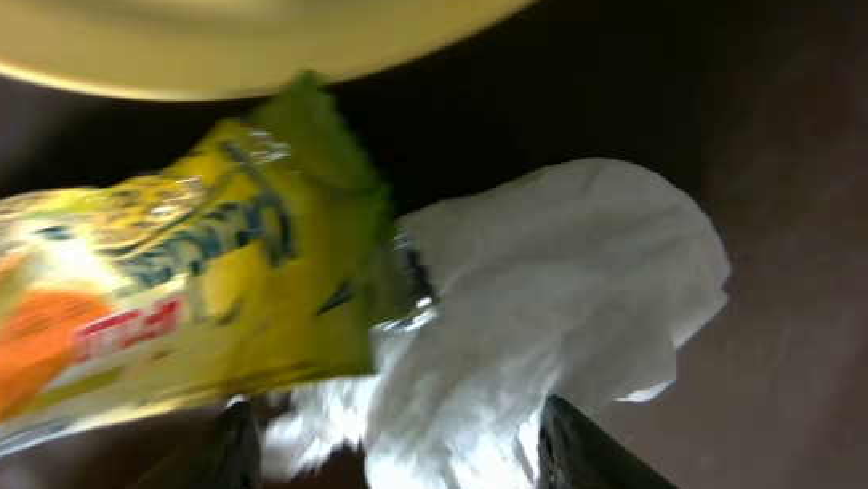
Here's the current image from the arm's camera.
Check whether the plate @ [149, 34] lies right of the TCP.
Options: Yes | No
No
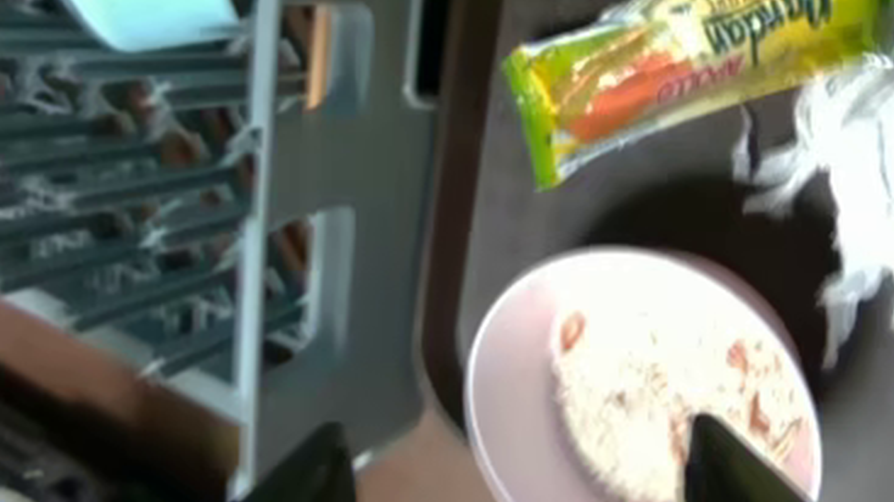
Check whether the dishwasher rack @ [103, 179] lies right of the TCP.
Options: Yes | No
No
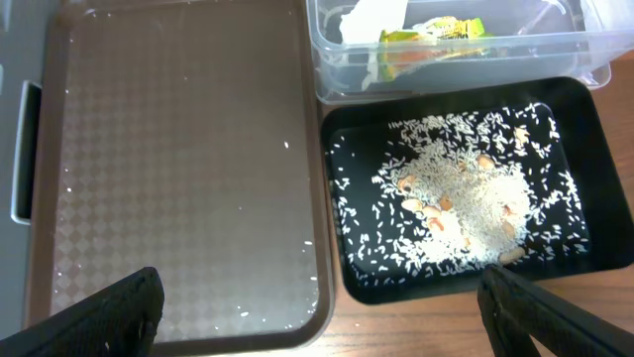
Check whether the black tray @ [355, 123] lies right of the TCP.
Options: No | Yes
Yes
